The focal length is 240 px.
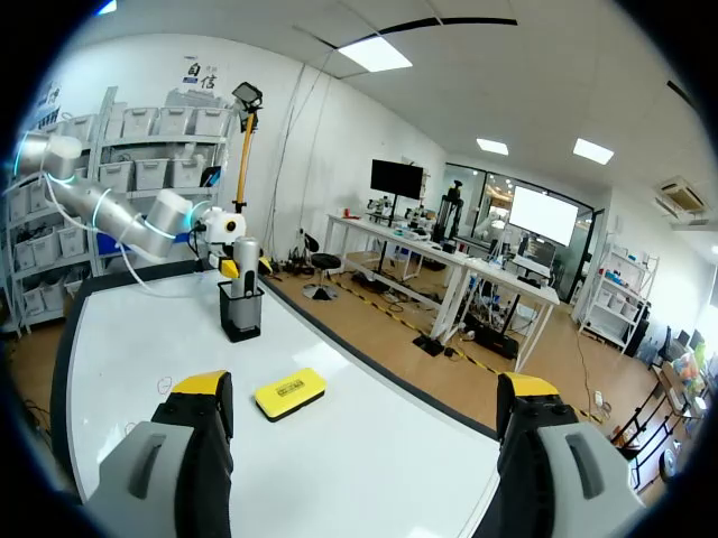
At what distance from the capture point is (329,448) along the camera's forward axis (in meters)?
0.250

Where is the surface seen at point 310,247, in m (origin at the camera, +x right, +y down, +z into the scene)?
(-0.486, -0.242, 2.051)

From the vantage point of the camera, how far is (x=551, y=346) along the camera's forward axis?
210.8 cm

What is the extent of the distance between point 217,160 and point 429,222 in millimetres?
2877

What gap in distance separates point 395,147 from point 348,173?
127.0 cm

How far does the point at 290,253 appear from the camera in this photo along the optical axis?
299.6 centimetres

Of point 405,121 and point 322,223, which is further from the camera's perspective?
point 405,121

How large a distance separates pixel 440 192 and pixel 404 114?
8.662 ft

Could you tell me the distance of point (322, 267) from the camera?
208.3 cm

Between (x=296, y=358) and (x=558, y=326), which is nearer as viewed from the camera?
(x=296, y=358)

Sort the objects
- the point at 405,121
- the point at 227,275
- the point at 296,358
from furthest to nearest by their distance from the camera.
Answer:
the point at 405,121 → the point at 296,358 → the point at 227,275

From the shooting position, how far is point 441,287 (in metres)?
3.383

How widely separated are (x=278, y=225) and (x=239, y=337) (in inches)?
100.93

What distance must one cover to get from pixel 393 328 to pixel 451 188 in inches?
123.07

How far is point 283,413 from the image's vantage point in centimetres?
27.1

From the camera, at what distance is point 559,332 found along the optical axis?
2496mm

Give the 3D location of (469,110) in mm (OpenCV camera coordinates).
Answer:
(1522, -2391, 2588)

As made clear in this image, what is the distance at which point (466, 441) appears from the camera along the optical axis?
279 mm

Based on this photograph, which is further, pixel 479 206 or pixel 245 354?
pixel 479 206

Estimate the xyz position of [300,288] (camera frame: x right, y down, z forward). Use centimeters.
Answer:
(-68.3, 15.0, 242.6)

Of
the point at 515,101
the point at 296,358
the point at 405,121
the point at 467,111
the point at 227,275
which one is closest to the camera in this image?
the point at 227,275

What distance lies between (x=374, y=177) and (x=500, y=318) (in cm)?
220.7

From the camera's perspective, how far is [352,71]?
2185 mm
